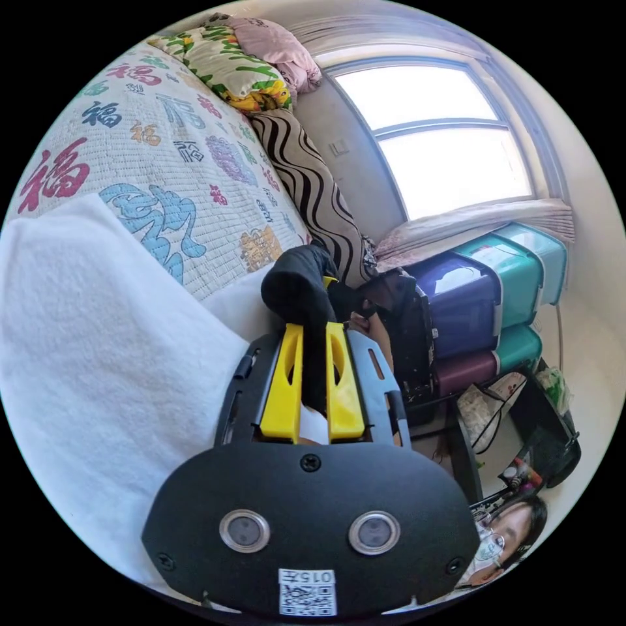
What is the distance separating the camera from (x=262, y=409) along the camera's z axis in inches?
2.60

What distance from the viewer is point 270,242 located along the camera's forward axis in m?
0.432

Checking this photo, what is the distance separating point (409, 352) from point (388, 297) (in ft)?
0.897

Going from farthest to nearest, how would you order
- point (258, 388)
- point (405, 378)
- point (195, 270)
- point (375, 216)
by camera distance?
point (375, 216)
point (405, 378)
point (195, 270)
point (258, 388)

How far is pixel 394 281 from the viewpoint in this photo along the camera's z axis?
34.25 inches

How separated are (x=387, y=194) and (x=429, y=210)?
392mm

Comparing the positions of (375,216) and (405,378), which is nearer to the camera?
(405,378)

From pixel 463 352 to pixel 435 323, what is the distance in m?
0.307

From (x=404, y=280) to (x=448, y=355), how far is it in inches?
18.48

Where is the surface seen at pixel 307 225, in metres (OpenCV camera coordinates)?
(-0.046, -0.456, 0.844)

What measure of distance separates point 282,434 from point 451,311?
88.6 cm

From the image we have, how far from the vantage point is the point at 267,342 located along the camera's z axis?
0.332ft

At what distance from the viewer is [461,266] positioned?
78.1 cm

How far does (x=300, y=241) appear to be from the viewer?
0.682 m

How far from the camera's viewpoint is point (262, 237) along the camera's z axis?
402 mm

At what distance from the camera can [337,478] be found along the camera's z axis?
4.0 centimetres

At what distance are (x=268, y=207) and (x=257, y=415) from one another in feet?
1.924

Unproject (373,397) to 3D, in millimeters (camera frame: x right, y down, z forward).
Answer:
(24, 34, 71)

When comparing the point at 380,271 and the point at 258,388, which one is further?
the point at 380,271

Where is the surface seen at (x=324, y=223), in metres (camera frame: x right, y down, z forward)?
(0.038, -0.470, 0.841)

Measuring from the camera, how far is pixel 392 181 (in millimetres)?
973

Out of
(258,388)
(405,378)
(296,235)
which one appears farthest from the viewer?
(405,378)

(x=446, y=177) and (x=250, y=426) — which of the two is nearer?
(x=250, y=426)
